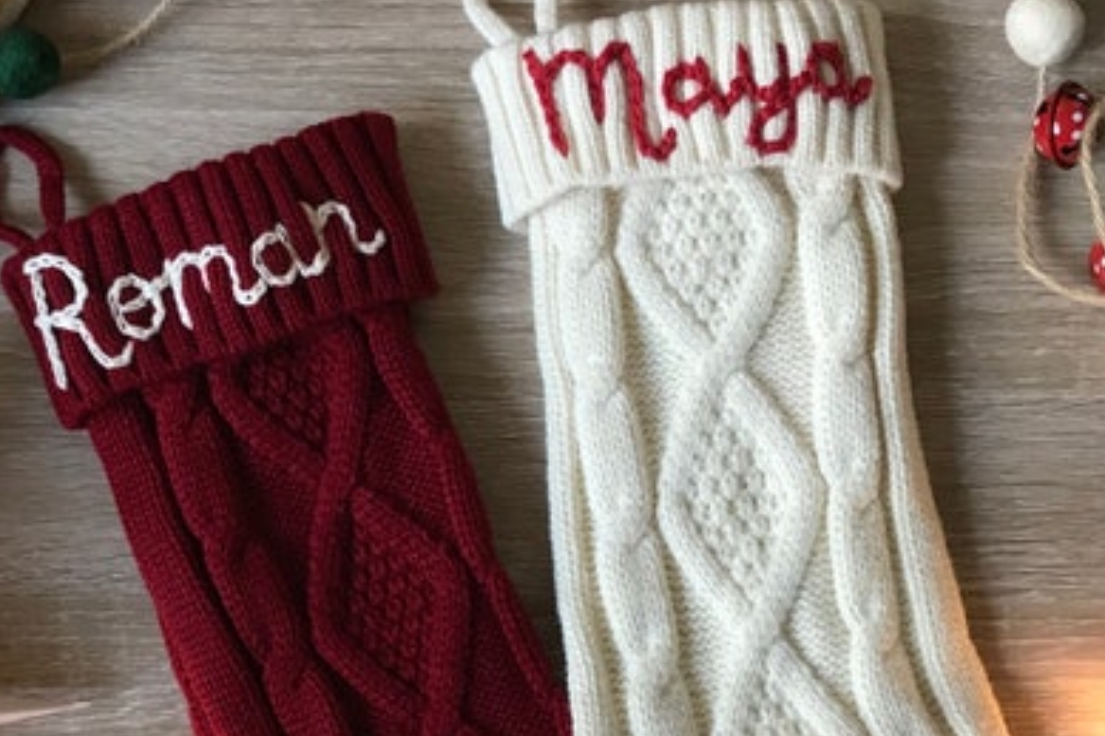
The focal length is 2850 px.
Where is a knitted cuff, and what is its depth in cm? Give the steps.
Position in the image: (203, 257)
Edge pixels: (9, 296), (413, 211)
Apparent size = √((413 − 9)² + (296 − 211)²) = 413 px
Real size ≈ 13.9 cm
Depth = focal length × real size / apparent size = 2850 × 13.9 / 413 = 95.9 cm
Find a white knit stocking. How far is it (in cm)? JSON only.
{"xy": [796, 663], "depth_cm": 94.2}
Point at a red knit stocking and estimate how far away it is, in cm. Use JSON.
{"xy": [396, 728], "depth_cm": 95.3}
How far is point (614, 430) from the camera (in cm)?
95.8
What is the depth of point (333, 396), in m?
0.965
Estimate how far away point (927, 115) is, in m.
0.996
